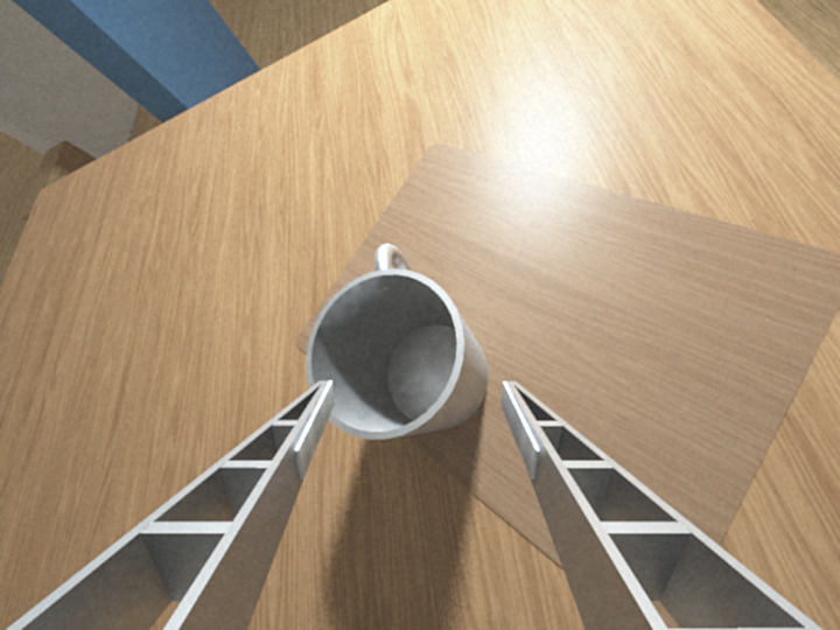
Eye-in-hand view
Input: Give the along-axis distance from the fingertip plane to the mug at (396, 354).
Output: about 10.5 cm
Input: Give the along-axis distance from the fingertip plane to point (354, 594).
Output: about 1.7 cm
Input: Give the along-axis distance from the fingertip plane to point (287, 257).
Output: about 21.0 cm
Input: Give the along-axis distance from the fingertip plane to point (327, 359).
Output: about 3.7 cm
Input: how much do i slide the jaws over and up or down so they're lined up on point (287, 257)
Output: left 13.6 cm; up 2.2 cm
